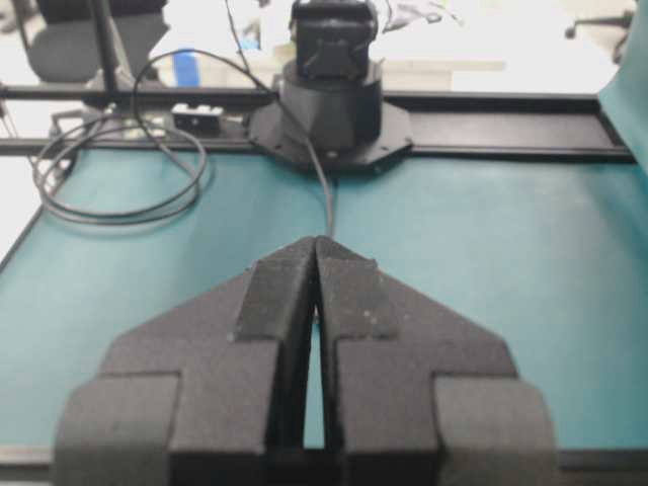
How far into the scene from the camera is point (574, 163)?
70.6 centimetres

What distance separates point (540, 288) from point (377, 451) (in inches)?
18.69

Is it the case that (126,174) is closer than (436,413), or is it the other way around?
(436,413)

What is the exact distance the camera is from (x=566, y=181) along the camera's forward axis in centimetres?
66.9

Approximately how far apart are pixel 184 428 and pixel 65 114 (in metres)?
0.84

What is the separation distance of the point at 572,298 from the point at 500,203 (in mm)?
153

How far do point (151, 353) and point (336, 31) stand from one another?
562 mm

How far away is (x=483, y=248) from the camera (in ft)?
1.84

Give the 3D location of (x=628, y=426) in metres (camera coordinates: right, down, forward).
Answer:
(0.185, 0.105, 0.395)

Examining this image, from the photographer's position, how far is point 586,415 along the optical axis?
40.3 centimetres

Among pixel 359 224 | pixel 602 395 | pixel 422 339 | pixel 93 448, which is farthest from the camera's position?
pixel 359 224

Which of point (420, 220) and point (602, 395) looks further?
point (420, 220)

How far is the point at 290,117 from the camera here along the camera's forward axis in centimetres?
67.8

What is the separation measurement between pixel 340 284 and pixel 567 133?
71.2 centimetres

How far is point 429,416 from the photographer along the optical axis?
7.8 centimetres

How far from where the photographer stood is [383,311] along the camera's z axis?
0.314 ft

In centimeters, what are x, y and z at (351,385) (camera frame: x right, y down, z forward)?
(0.4, 1.6, 7.9)

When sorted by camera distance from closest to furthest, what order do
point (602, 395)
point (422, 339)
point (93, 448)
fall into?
point (93, 448) → point (422, 339) → point (602, 395)

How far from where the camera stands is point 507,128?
2.494 feet

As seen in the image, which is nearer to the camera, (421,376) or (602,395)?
(421,376)

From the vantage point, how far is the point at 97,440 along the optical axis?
0.07 m

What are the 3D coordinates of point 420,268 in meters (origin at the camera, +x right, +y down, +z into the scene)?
(0.082, 0.014, 0.533)

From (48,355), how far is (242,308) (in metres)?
0.40
